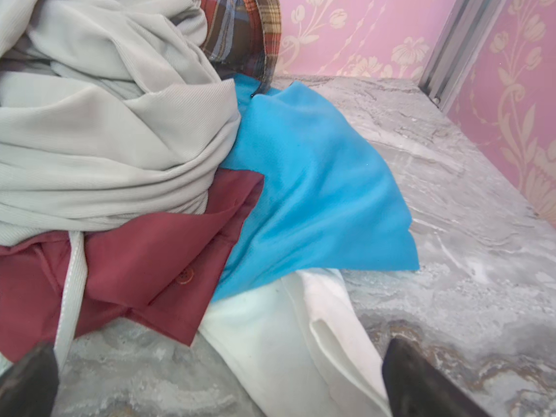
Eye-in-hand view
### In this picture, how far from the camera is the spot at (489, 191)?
33.6 centimetres

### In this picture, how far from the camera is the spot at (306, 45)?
45.8 centimetres

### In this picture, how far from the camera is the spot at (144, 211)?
17.2 centimetres

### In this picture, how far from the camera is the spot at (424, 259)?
26.8 centimetres

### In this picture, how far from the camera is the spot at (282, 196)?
22.0 centimetres

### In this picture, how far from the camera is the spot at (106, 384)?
16.8 centimetres

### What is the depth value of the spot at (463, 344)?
22.9 centimetres

